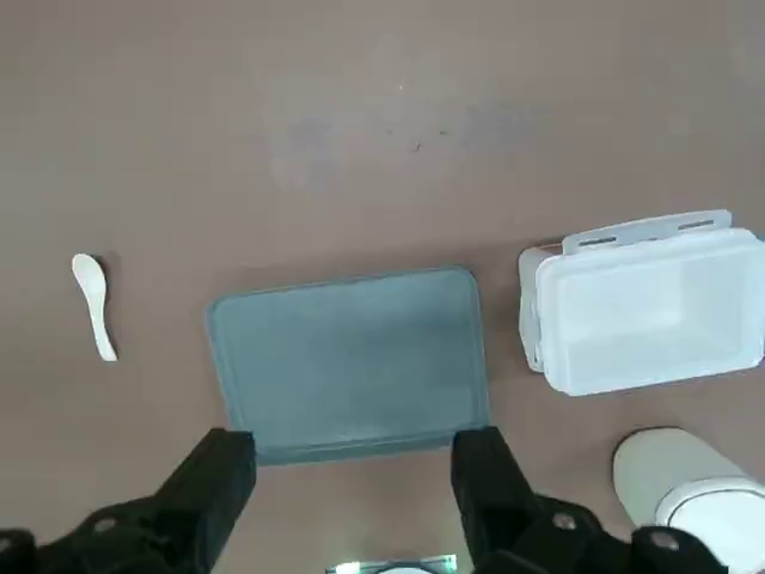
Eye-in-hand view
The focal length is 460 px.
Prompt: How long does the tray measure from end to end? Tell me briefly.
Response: Around 13.9 inches, longest side.

